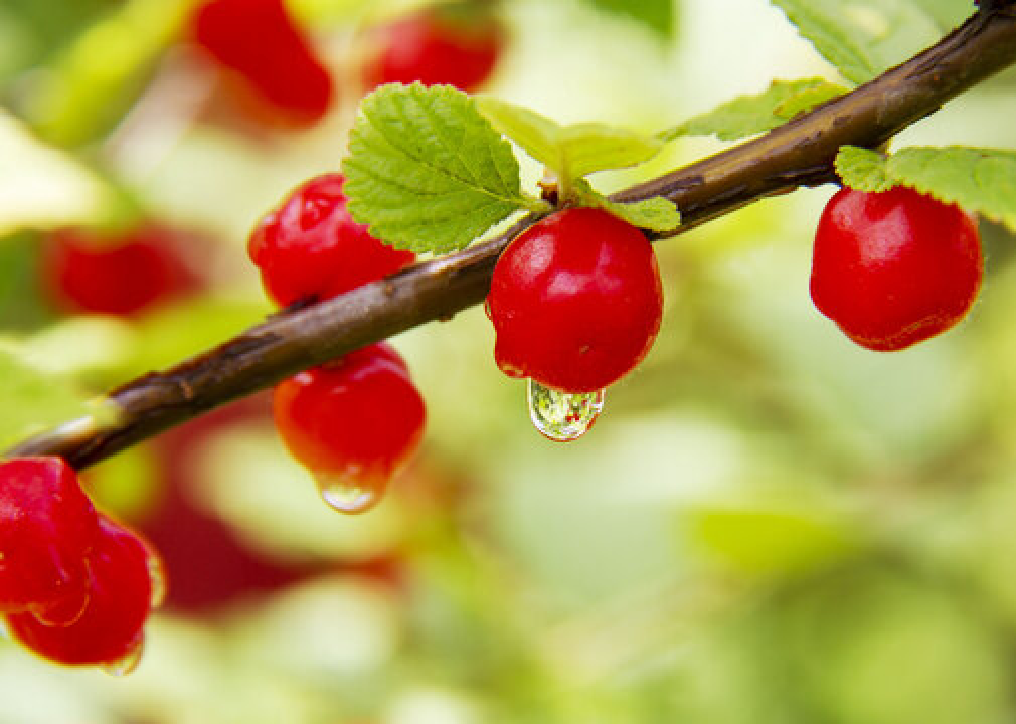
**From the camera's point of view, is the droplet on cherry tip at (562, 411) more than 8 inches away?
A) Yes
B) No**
B

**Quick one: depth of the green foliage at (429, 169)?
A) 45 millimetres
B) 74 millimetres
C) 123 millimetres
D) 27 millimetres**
C

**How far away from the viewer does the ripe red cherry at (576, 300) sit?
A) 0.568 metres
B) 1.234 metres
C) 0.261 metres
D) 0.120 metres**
D

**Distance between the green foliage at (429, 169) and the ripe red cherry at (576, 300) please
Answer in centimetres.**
1.4 centimetres.

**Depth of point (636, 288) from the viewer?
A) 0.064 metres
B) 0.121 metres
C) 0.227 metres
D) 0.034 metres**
B

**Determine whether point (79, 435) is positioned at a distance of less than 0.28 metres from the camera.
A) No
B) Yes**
B

